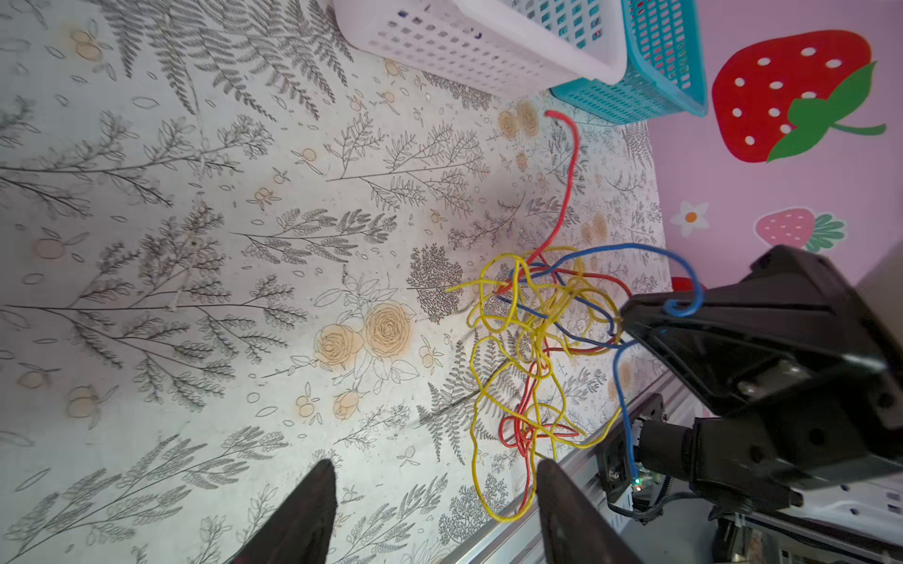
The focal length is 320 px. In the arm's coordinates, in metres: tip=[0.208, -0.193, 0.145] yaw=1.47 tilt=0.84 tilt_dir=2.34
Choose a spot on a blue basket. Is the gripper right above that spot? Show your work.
Blue basket: at (663, 87)
Where the gripper would land: (309, 407)
Gap right in the picture ≈ 0.314 m
Gap up in the picture ≈ 0.291 m
Picture right, in the arm's axes = (cos(yaw), sin(yaw)) = (cos(1.47), sin(1.47)) = (0.101, 0.995)
Picture up, in the arm's axes = (-sin(yaw), cos(yaw)) = (-0.995, 0.101)
Move = gap right × picture right + gap up × picture up = 0.314 × (0.101, 0.995) + 0.291 × (-0.995, 0.101) = (-0.258, 0.342) m
Goal = tip + move = (0.208, -0.193) + (-0.258, 0.342) = (-0.050, 0.149) m
Distance to move = √((-0.258)² + 0.342²) = 0.428 m
Lined up (within 0.02 m)? 0.428 ≥ 0.02, so no
